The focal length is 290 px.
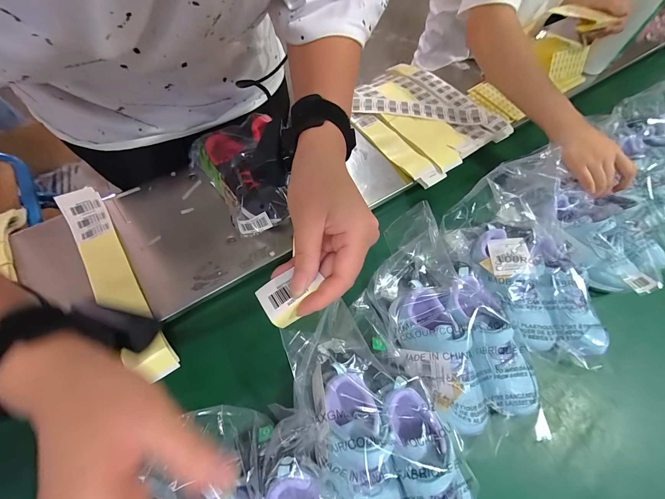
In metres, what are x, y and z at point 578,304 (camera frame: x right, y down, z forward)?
(0.333, 0.075, 0.394)

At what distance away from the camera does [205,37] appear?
26.7 centimetres

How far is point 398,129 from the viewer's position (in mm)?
571

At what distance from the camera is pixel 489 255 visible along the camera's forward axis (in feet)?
1.401

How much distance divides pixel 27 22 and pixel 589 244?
67.4cm

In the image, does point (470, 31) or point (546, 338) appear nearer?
point (546, 338)

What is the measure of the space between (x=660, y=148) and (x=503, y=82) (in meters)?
0.334

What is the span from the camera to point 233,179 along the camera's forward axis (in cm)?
42.9

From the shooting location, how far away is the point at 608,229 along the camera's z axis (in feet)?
1.463

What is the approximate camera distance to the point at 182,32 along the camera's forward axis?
254 mm

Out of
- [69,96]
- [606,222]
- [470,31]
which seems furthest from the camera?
[470,31]

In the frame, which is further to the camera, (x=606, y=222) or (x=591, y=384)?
(x=606, y=222)

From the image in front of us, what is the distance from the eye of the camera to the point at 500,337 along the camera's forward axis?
1.141 feet

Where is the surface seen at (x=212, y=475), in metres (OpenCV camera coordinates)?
(-0.067, 0.125, 0.161)

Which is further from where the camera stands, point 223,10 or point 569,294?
point 569,294

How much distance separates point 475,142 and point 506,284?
0.320 metres

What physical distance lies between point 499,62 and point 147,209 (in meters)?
0.673

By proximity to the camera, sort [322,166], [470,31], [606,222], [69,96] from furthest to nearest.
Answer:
[470,31], [606,222], [69,96], [322,166]

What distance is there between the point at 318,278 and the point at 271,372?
9.19 inches

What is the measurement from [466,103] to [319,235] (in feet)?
1.978

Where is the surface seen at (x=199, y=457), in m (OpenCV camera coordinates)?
(-0.075, 0.117, 0.164)

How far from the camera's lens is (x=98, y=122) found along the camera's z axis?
0.397 m

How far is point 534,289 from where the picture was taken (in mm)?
387
